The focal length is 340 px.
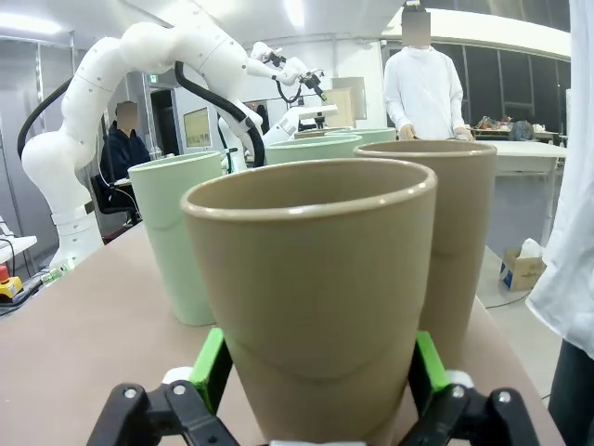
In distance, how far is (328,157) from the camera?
321 millimetres

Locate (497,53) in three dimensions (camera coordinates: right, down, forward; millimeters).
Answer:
(3991, -3603, 5103)

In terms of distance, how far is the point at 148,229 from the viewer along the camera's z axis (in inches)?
11.32

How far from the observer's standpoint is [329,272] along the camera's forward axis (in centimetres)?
7.0

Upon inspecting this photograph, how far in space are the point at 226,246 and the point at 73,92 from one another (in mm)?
782

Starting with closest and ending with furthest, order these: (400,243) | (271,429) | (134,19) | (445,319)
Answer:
(400,243)
(271,429)
(445,319)
(134,19)

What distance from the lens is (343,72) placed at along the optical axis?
6.102 m

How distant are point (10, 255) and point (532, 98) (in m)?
7.837

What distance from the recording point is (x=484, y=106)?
562.0 cm

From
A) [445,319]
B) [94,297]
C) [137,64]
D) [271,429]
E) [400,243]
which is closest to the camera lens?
[400,243]

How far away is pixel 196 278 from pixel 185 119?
347.7 centimetres

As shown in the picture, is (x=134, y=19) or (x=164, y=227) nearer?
(x=164, y=227)

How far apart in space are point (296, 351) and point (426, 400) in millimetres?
49

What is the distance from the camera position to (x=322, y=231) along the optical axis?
66mm

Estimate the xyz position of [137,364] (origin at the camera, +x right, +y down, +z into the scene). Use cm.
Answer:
(-14.5, 11.9, 26.1)

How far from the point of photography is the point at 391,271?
74 mm

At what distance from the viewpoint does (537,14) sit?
13.221 ft

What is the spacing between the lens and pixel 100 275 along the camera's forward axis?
1.527 feet

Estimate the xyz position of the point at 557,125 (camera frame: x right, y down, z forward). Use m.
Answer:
(5.526, -2.291, 5.256)

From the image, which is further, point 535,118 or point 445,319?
point 535,118

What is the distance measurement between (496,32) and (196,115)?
5806 millimetres

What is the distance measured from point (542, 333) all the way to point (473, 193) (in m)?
1.775

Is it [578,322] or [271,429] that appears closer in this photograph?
[271,429]
